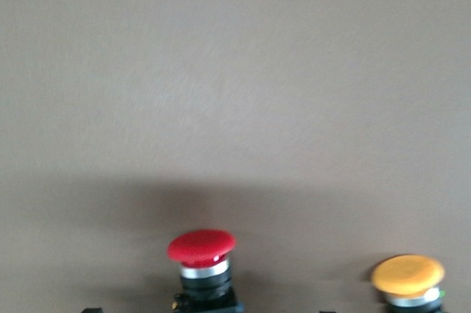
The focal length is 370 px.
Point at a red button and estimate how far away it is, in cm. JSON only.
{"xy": [199, 249], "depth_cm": 20.5}
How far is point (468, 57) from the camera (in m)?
0.230
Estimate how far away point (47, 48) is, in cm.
20.8
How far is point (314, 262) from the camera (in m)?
0.236
